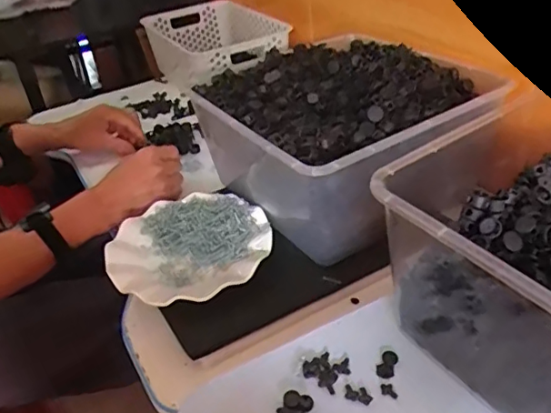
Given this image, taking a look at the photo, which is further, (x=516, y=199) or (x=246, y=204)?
(x=246, y=204)

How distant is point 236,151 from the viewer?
70.4cm

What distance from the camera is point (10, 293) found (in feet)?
2.225

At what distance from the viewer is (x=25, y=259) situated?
65.9 cm

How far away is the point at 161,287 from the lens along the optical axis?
57.9 centimetres

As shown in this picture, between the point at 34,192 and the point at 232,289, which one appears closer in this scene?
the point at 232,289

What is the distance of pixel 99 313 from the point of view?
77.6 centimetres

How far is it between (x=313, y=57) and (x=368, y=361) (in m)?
0.438

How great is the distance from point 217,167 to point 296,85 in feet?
0.561

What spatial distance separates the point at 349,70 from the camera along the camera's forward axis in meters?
0.690

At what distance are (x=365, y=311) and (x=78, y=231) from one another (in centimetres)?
39.8

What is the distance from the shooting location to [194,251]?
63.2 cm

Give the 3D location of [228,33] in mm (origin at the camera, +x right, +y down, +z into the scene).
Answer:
(-114, -421, 1333)

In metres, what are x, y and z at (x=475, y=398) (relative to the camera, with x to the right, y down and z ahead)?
(0.143, 0.137, 0.392)

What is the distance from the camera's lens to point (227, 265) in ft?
2.000

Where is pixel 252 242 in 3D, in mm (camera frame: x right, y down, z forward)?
(-26, 40, 618)

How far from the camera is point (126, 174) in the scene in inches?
27.65

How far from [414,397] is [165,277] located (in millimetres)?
301

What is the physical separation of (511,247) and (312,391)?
0.618 ft

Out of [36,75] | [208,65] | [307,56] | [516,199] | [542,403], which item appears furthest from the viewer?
[36,75]

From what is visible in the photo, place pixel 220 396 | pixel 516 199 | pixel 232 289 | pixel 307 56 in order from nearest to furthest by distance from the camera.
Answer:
pixel 220 396
pixel 516 199
pixel 232 289
pixel 307 56

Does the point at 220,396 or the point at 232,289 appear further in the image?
the point at 232,289

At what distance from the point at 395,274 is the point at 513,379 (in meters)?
0.107
